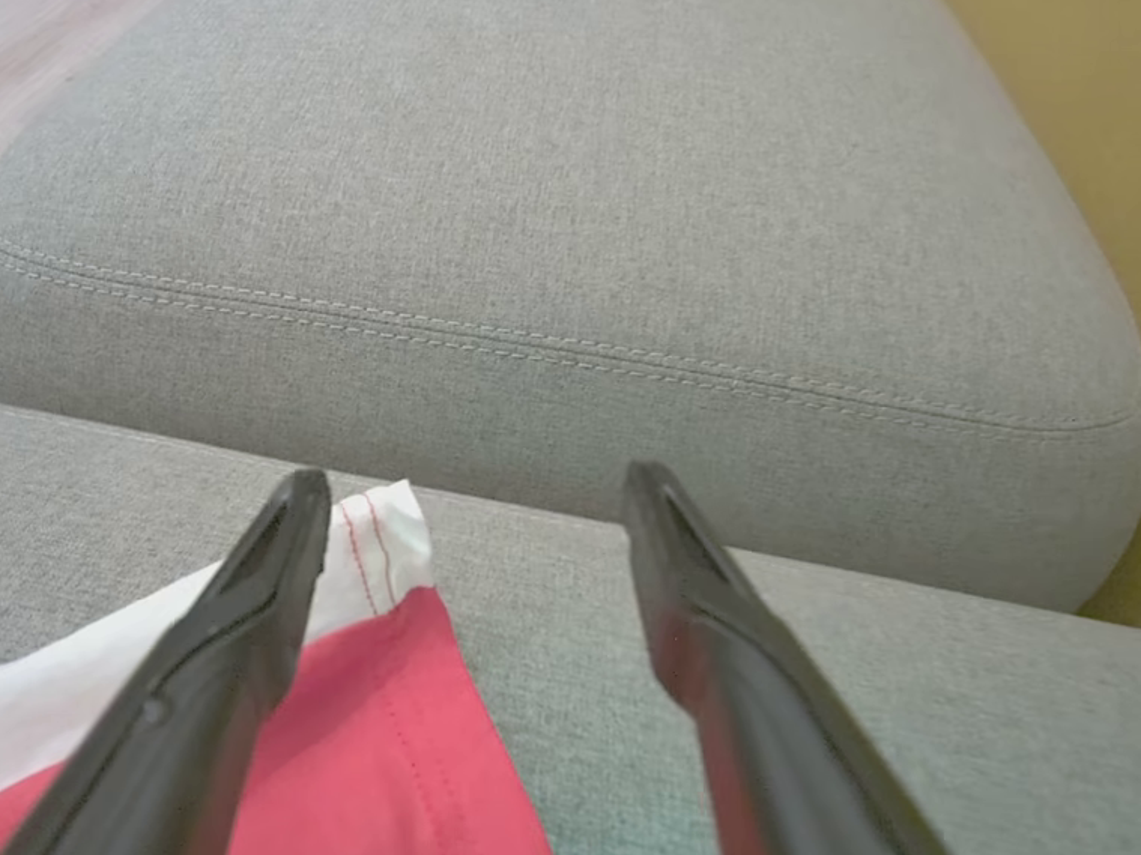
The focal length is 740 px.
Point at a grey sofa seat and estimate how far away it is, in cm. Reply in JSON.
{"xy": [546, 188], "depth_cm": 31.7}
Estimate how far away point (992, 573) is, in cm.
30.0
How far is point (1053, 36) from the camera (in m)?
0.484
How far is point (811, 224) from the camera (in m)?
0.312
